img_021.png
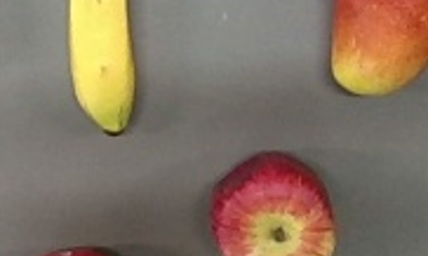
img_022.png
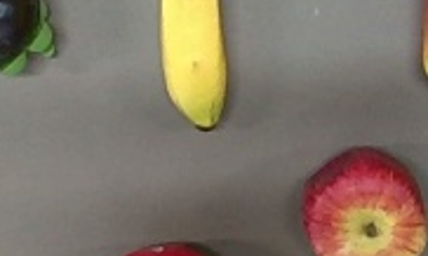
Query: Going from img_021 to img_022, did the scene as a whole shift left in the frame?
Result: No.
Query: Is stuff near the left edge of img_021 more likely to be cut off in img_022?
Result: No.
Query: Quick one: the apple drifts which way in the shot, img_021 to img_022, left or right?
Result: Right.
